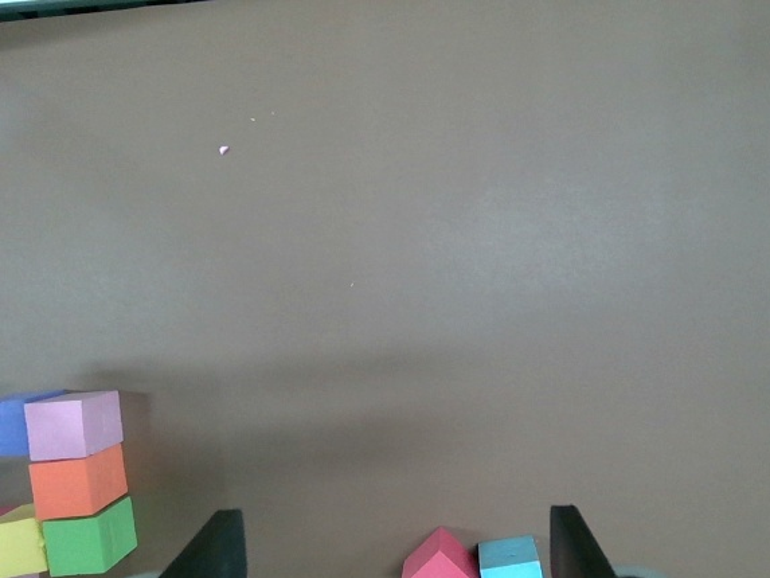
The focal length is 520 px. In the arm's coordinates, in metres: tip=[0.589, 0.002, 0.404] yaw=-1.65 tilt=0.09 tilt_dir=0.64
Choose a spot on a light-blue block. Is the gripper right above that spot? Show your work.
Light-blue block: pixel (512, 577)
Where the gripper would land: (442, 362)
Gap right in the picture ≈ 0.071 m
Gap up in the picture ≈ -0.214 m
Picture right, in the arm's axes = (cos(yaw), sin(yaw)) = (cos(-1.65), sin(-1.65)) = (-0.079, -0.997)
Picture up, in the arm's axes = (-sin(yaw), cos(yaw)) = (0.997, -0.079)
Move = gap right * picture right + gap up * picture up = 0.071 * (-0.079, -0.997) + (-0.214) * (0.997, -0.079) = (-0.219, -0.054) m
New position = tip + move = (0.589, 0.002) + (-0.219, -0.054) = (0.370, -0.052) m
Distance to move = sqrt((-0.219)^2 + (-0.054)^2) = 0.226 m
Lined up (within 0.02 m)? 0.226 >= 0.02, so no
